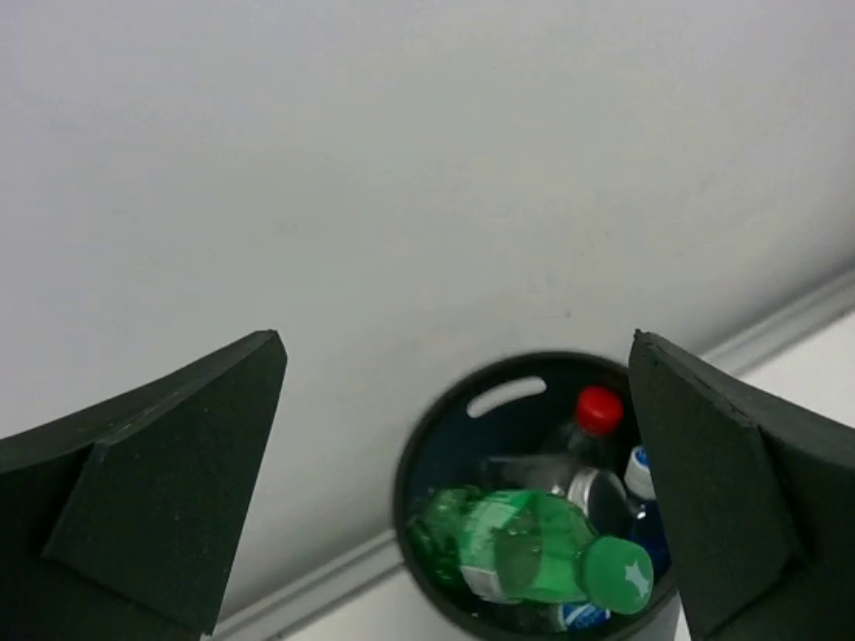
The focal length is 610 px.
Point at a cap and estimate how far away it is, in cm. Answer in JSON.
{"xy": [618, 575], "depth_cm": 28.1}
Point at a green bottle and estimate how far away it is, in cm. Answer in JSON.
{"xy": [514, 547], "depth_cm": 31.0}
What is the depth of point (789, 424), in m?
0.086
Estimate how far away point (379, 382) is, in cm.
56.4
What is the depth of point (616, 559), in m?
0.284
